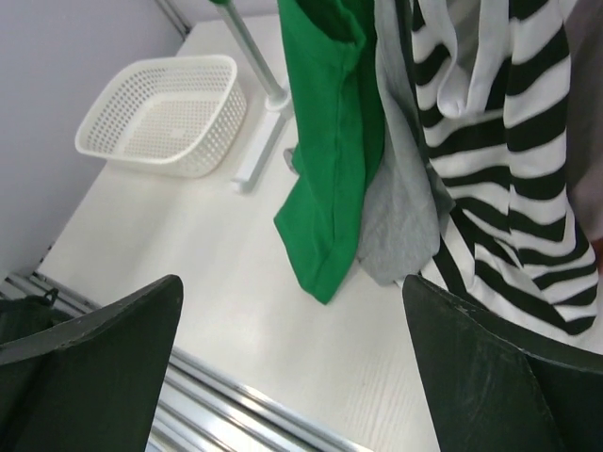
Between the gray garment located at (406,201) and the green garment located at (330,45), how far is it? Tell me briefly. Straight line: 20.3 centimetres.
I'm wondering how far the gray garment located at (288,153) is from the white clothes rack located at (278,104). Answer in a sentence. I'd say 9.8 centimetres.
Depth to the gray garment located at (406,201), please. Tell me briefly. Roughly 42.4 centimetres.
